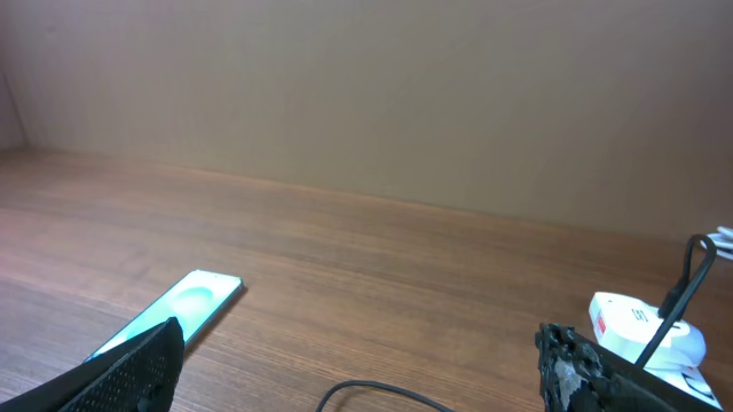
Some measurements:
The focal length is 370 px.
The straight-line distance between the gripper tips and the phone near x=202, y=293 is 0.347 m.
